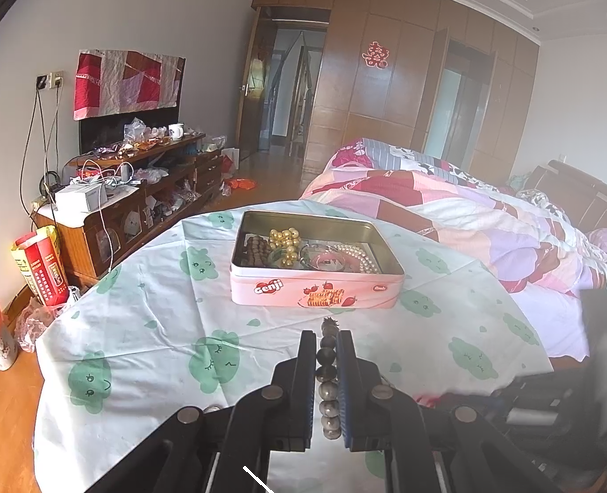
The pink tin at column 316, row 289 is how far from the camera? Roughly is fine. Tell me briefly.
Around 29 cm.
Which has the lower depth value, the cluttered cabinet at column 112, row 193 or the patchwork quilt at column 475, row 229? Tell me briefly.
The patchwork quilt is closer to the camera.
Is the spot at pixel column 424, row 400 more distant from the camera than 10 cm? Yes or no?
yes
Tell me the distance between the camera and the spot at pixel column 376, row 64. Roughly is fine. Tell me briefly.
It's roughly 254 cm from the lens.
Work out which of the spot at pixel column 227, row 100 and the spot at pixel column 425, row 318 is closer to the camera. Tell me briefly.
The spot at pixel column 425, row 318 is closest.
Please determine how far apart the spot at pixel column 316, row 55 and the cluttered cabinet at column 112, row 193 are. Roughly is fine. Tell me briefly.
Approximately 376 cm.
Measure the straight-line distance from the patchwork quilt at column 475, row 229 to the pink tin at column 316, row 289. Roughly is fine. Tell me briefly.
It comes to 66 cm.
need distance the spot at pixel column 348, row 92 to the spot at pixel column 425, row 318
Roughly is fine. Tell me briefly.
roughly 312 cm
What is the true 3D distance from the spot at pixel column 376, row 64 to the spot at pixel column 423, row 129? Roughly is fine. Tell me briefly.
It's about 94 cm.
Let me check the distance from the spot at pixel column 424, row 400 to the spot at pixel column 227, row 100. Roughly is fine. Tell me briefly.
Close to 312 cm.
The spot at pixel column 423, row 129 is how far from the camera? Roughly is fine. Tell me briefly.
That's 263 cm.
